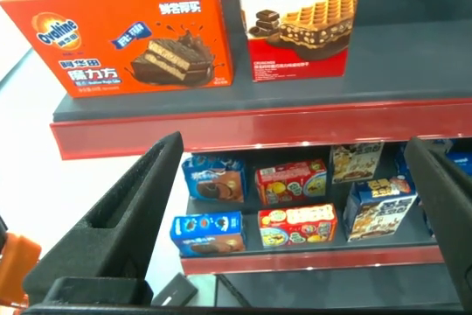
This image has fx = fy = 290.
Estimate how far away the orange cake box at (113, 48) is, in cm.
24.4
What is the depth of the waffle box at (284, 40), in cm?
25.8
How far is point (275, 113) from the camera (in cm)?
26.7
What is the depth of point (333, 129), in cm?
28.0
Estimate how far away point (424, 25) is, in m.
0.35
